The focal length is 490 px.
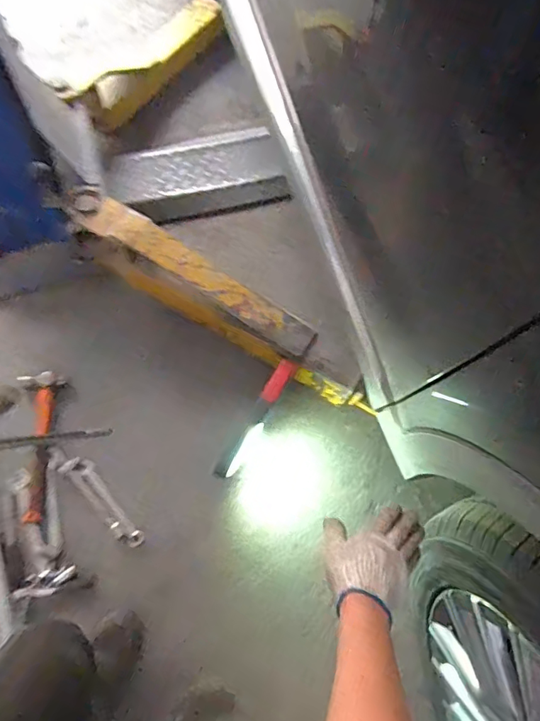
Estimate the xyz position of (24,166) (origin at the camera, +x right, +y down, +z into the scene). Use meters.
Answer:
(-0.525, -0.416, 1.039)

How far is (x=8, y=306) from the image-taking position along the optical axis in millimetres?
1163

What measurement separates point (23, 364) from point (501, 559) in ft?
3.403

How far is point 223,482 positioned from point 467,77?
2.814ft

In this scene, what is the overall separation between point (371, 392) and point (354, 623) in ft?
1.412

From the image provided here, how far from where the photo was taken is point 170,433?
1.100 m

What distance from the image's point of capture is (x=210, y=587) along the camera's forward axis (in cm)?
98.5

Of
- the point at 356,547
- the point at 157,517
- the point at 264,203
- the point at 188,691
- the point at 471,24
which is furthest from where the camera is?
the point at 264,203

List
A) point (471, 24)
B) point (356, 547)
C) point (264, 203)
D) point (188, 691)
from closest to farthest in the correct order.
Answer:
point (356, 547), point (471, 24), point (188, 691), point (264, 203)

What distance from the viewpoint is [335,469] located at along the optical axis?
3.641 feet

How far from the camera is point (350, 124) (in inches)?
33.39

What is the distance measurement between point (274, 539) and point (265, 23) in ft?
3.574

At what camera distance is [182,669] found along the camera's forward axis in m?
0.914

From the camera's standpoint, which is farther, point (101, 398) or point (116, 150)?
point (116, 150)

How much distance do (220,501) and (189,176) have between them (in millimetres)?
890

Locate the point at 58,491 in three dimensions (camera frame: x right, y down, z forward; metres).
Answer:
(-0.451, 0.278, 1.032)

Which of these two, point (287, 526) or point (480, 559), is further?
point (287, 526)

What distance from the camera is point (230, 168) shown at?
138.8 centimetres

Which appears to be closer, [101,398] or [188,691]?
[188,691]

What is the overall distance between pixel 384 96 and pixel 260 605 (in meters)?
0.975

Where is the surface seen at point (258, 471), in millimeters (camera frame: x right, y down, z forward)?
(-26, 247, 1081)

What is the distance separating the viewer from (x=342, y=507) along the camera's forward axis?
1081 mm

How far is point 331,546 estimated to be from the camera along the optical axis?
1.874 feet
